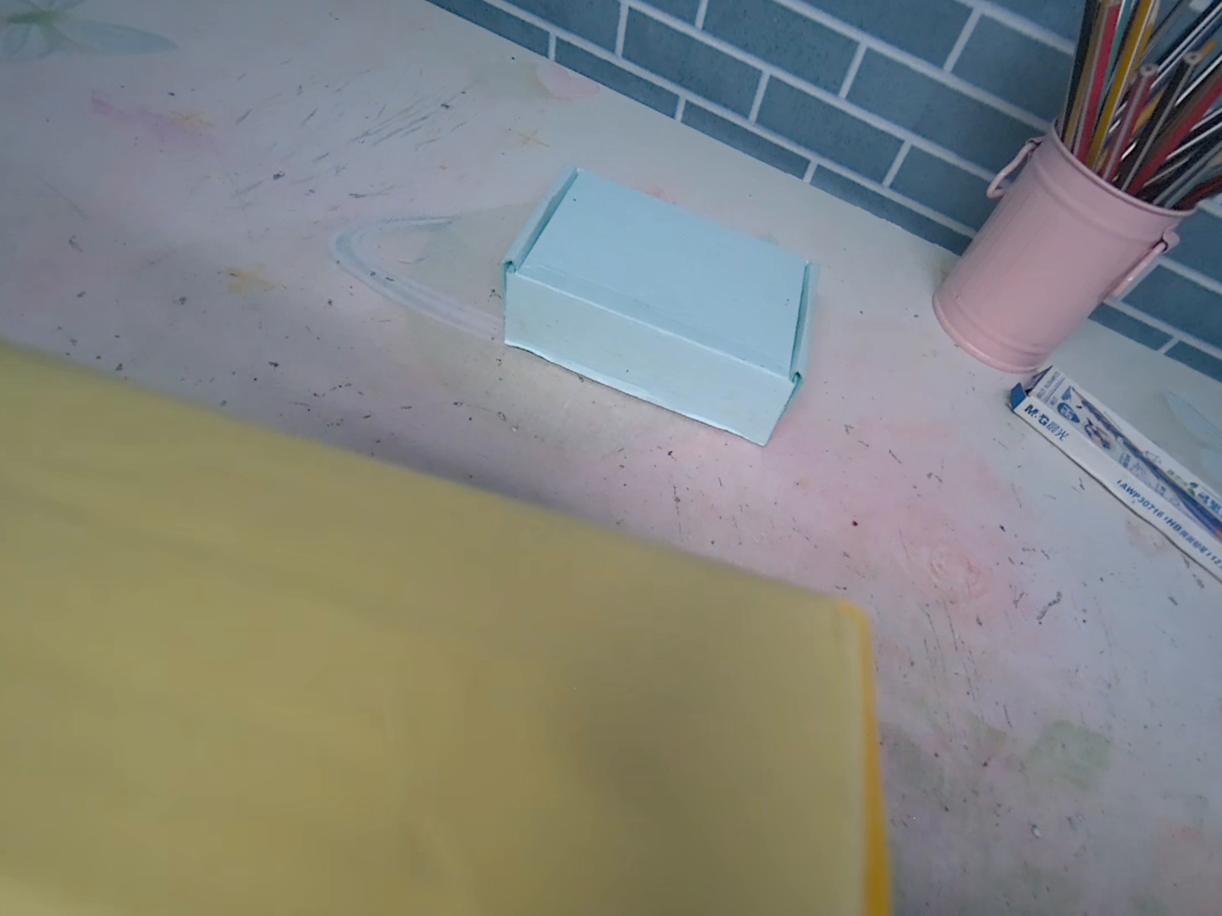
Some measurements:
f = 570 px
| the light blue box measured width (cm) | 15.5 |
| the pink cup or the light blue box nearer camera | light blue box |
